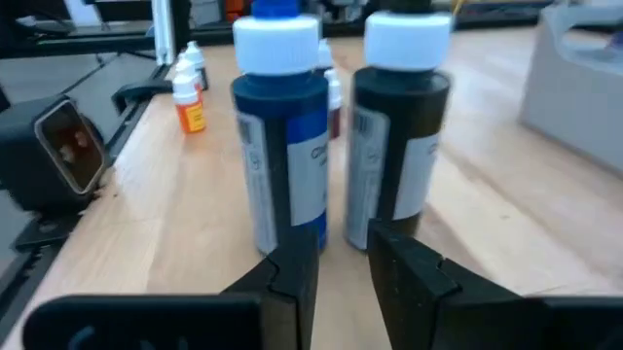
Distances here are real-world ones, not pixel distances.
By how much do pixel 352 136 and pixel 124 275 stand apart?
4.48 inches

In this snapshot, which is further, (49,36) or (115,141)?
(49,36)

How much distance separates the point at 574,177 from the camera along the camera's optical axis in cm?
19.0

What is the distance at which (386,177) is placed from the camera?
11.5 cm

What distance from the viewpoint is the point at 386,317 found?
8.7cm

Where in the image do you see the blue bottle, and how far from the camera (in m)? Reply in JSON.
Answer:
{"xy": [282, 131], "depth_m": 0.105}

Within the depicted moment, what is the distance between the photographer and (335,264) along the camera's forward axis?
13.8 cm

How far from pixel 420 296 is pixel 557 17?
24.8 centimetres

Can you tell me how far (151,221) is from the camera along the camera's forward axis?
16.5 cm

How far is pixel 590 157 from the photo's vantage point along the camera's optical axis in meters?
0.20

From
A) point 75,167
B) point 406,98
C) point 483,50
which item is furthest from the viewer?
point 483,50

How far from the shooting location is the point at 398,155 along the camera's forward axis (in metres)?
0.11

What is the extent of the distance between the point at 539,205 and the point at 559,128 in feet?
0.28

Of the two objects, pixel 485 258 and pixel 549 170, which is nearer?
pixel 485 258

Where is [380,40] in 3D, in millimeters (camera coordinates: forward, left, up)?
(95, -20, 41)

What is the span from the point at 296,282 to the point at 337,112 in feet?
0.61

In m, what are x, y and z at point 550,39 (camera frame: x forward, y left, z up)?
(0.210, -0.159, 0.092)

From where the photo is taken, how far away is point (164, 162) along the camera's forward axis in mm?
215
